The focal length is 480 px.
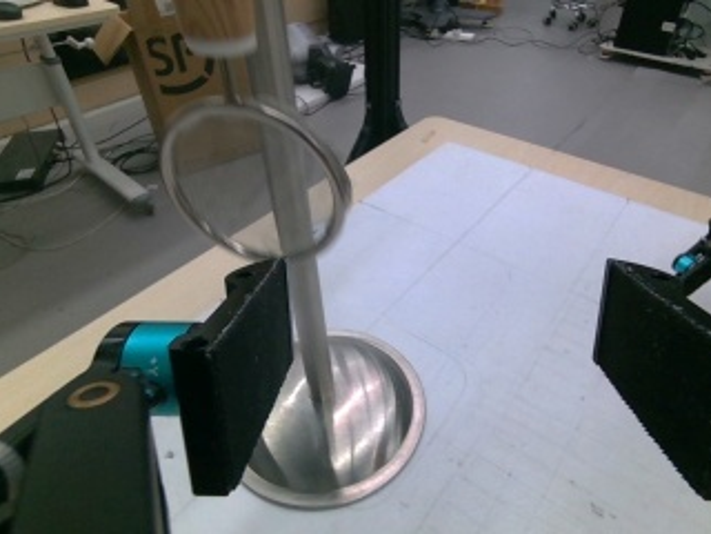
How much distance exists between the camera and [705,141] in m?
2.060

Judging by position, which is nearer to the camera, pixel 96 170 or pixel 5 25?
pixel 5 25

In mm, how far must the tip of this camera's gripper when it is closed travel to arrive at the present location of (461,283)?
352

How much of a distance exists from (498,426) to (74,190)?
1870mm

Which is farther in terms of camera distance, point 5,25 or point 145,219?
point 145,219

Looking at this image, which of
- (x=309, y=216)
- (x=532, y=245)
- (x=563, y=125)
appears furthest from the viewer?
(x=563, y=125)

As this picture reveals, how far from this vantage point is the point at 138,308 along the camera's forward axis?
1.538ft

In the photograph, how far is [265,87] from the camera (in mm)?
196

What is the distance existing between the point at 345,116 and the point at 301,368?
6.753ft

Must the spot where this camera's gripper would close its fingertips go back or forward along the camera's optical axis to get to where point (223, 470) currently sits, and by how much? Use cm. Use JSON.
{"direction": "back", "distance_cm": 3.5}

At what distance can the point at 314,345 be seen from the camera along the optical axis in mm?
303

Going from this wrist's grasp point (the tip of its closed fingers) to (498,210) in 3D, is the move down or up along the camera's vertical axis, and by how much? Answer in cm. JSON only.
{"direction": "up", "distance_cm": 7.2}

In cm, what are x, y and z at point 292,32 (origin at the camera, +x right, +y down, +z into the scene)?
(-30.5, -114.8, 237.4)

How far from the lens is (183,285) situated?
0.491 metres

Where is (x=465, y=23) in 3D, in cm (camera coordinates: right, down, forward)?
(82.4, -181.9, 351.6)

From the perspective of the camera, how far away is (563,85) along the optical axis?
8.575 ft

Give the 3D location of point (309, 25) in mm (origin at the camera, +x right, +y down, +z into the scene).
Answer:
(-286, -1546, 3099)

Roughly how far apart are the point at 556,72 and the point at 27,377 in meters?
3.062

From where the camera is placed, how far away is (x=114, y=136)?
2124mm

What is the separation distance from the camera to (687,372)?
0.072 m

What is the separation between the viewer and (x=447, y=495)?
305 mm

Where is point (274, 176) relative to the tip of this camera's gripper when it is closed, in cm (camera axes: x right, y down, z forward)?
(-5.5, -4.5, 10.0)

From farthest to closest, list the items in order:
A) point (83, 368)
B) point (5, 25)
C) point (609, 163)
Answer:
point (609, 163) > point (5, 25) > point (83, 368)

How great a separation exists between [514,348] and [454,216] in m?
0.189

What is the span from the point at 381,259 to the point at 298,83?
2164 mm

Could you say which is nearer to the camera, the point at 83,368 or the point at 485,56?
the point at 83,368
